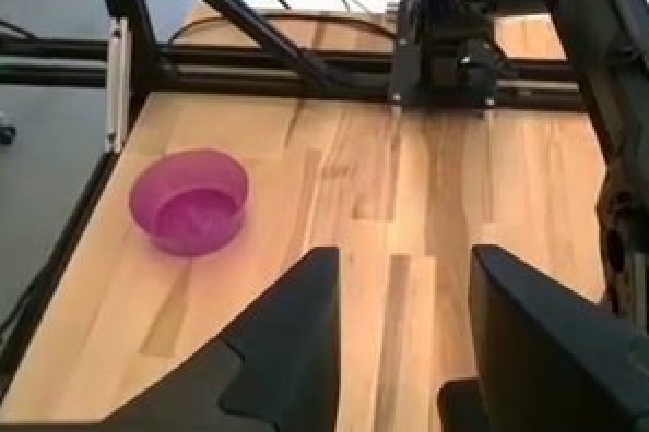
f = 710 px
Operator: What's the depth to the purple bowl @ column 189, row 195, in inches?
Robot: 30.1 in
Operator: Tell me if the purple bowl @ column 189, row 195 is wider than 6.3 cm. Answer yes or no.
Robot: yes
